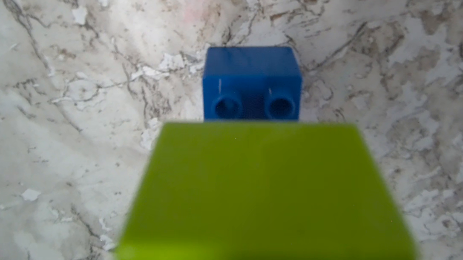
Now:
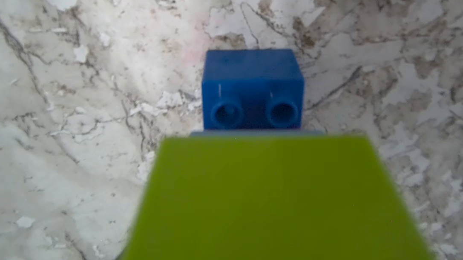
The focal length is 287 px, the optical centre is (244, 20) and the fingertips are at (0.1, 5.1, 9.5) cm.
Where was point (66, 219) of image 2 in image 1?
[71, 191]
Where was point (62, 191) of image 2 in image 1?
[67, 162]
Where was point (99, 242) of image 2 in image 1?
[105, 215]
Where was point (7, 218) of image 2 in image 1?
[13, 191]
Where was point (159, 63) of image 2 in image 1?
[159, 23]
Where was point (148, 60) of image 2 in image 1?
[147, 20]
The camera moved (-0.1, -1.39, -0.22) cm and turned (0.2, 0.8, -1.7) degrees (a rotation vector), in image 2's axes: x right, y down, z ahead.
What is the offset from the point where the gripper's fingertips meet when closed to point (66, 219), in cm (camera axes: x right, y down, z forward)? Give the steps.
Match in image 1: (71, 191)
Lens distortion: small
With the camera's turn undone = (71, 191) rotated by (-0.2, -0.8, 1.7) degrees = (60, 189)
Disparity in y = 189 - 219 = -30 px
Pixels from centre = 189 - 20 = 169 px
Depth = (focal length × move down - pixels from centre × move ahead) / disparity = (287 × (-1.39) - 169 × (-0.22)) / (-30) = (-398.93 - (-37.18)) / (-30) = -361.75 / (-30) = 12.1 cm
Right of the camera ≈ -7.6 cm
Down from the camera ≈ 7.9 cm
Offset = (right, down, depth) - fingertips = (-7.6, 7.9, 12.1) - (0.1, 5.1, 9.5) = (-7.7, 2.8, 2.6) cm
Would the fingertips close on that exact spot? no
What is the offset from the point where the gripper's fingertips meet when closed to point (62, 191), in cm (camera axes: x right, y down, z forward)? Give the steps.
Match in image 1: (67, 162)
Lens distortion: small
With the camera's turn undone = (67, 162) rotated by (-0.2, -0.8, 1.7) degrees = (57, 159)
Disparity in y = 159 - 191 = -32 px
Pixels from centre = 159 - 20 = 139 px
Depth = (focal length × move down - pixels from centre × move ahead) / disparity = (287 × (-1.39) - 139 × (-0.22)) / (-32) = (-398.93 - (-30.58)) / (-32) = -368.35 / (-32) = 11.5 cm
Right of the camera ≈ -7.3 cm
Down from the camera ≈ 6.4 cm
Offset = (right, down, depth) - fingertips = (-7.3, 6.4, 11.5) - (0.1, 5.1, 9.5) = (-7.4, 1.3, 2.0) cm
Would the fingertips close on that exact spot? no
